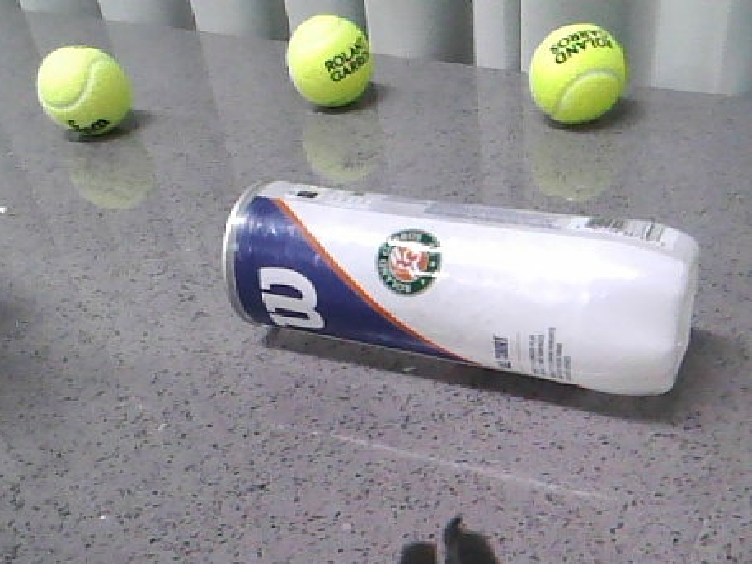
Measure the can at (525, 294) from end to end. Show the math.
True size ≈ 21.2 cm
Edge pixels: (223, 261), (690, 313)
Apparent size = √((690 − 223)² + (313 − 261)²) = 470 px
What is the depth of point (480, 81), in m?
0.686
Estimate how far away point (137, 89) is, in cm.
74.2
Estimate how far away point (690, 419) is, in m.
0.348
